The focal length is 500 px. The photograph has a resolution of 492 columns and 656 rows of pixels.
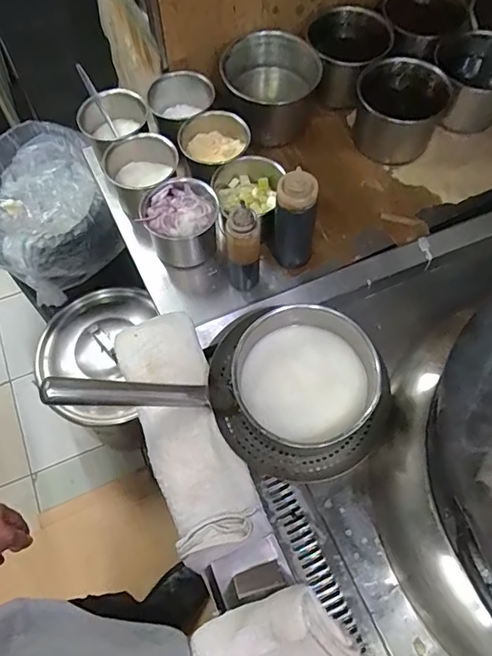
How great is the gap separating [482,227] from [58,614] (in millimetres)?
785

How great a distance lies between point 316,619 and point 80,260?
34.84 inches

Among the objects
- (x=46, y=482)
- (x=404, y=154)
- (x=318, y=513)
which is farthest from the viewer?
(x=46, y=482)

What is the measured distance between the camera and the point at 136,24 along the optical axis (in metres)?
0.911

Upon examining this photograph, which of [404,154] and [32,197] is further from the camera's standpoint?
[32,197]

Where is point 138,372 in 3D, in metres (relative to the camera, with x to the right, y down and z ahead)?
(-0.143, 0.059, 0.665)

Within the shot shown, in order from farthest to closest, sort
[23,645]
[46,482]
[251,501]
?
1. [46,482]
2. [251,501]
3. [23,645]

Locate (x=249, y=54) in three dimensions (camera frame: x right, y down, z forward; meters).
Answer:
(0.007, -0.482, 0.882)

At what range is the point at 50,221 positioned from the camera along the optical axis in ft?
3.699

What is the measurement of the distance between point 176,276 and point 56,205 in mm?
485

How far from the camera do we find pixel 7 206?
114.4 cm

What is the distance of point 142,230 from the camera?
0.852m

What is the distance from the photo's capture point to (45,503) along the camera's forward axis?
131.7 cm

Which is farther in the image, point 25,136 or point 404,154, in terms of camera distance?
point 25,136

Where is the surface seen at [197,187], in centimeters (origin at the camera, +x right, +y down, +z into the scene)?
(-7.6, -21.8, 78.0)

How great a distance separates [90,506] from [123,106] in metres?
0.991

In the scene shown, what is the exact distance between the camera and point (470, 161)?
88.0 cm

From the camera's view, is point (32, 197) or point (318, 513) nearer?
point (318, 513)

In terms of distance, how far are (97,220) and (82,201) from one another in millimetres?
75

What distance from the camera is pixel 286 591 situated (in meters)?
0.478

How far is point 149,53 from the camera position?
895mm

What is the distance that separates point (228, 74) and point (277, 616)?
0.844 meters

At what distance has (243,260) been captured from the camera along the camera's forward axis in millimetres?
709
